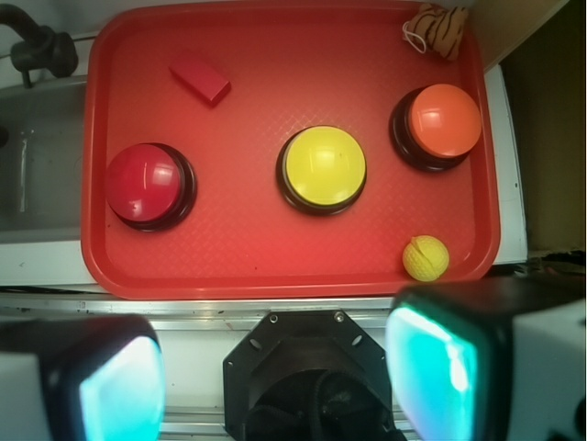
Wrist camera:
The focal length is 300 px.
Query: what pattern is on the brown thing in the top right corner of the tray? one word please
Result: striped
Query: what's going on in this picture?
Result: a red tray next to a sink holds three round push buttons in red, yellow and orange, plus a red block, a small yellow ball and a brown striped item, with a gripper's glowing fingers in front.
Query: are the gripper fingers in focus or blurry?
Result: blurry, with a bright cyan glow
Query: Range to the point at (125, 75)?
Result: Around 12.0 inches.
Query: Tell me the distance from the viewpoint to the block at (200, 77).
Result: Around 11.6 inches.
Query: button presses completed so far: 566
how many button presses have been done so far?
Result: 566 button presses have been done so far.
